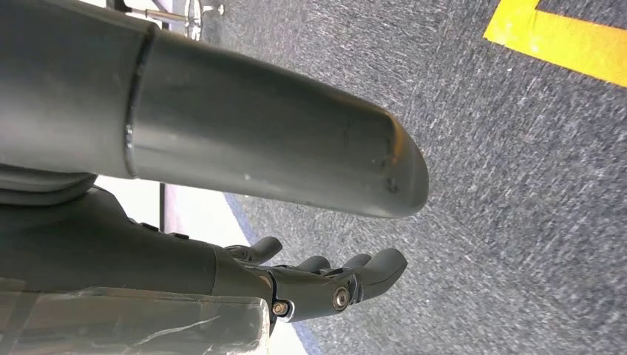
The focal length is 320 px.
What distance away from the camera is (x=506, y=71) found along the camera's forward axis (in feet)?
1.780

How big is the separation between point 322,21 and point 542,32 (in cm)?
57.8

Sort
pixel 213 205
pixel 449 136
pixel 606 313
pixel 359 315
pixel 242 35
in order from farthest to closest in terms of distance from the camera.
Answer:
pixel 213 205
pixel 242 35
pixel 359 315
pixel 449 136
pixel 606 313

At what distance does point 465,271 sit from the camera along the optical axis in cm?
66.2

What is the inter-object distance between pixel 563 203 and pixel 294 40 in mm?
851

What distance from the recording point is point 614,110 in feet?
1.451

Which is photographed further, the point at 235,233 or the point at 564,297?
the point at 235,233

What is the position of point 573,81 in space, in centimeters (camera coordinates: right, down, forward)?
(39.1, -15.0, 47.2)

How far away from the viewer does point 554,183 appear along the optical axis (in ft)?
1.670

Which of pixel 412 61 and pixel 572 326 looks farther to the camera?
pixel 412 61

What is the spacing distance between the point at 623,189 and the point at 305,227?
84.5cm

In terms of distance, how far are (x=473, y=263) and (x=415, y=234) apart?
14.5 cm

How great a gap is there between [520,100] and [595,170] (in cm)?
15.3

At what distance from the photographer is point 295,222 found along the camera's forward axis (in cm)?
119.4

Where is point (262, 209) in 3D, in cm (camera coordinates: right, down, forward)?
(-22.1, 12.3, 140.4)

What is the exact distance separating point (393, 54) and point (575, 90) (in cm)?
36.2

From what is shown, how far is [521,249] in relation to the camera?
565 millimetres

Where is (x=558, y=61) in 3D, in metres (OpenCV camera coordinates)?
(0.378, -0.184, 0.483)

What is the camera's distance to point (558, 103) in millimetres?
490

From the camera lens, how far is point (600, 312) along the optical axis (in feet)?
1.602

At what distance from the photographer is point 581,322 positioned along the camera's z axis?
0.509 m

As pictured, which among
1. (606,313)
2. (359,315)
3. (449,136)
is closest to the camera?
(606,313)

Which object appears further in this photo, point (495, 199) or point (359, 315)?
point (359, 315)
